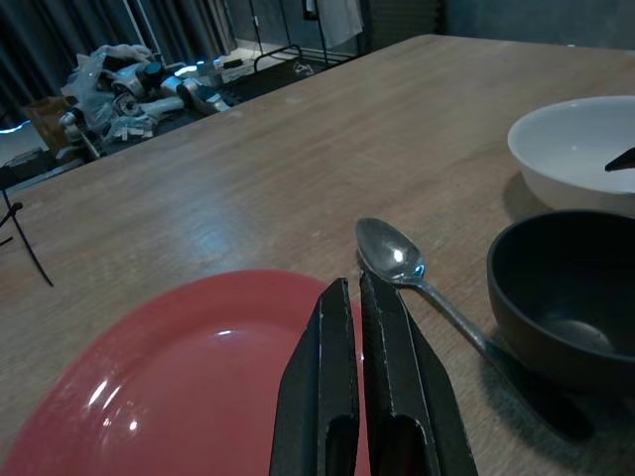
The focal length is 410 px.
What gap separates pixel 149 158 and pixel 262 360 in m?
0.401

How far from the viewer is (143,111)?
1375 mm

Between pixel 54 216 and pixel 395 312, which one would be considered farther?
pixel 54 216

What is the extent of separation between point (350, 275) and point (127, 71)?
1.553 meters

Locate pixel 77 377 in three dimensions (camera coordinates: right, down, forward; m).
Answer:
(-0.148, 0.081, 0.245)

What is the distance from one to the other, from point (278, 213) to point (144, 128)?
1128 mm

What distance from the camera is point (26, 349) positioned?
11.44 inches

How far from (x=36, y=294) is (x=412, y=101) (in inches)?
17.99

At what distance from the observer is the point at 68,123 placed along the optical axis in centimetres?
153.0

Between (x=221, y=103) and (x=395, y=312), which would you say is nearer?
(x=395, y=312)

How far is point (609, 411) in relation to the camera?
184mm

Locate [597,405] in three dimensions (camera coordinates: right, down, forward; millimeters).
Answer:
(125, 74, 187)

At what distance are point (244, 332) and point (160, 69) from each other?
1.568 meters

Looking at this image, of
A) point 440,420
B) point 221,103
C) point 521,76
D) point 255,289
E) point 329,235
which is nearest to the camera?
point 440,420

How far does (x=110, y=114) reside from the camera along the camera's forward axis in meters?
1.357

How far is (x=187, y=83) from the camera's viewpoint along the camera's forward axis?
139.1cm

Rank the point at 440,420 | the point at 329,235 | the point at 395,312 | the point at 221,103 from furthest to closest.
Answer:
the point at 221,103 → the point at 329,235 → the point at 395,312 → the point at 440,420

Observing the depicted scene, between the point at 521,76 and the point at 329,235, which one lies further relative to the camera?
the point at 521,76

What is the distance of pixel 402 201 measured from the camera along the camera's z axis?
34.6 cm

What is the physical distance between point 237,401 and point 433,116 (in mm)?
385

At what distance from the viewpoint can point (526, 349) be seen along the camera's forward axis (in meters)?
0.179

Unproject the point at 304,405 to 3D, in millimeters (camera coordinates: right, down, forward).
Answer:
(-3, 26, 66)

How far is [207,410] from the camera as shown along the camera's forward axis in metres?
0.220
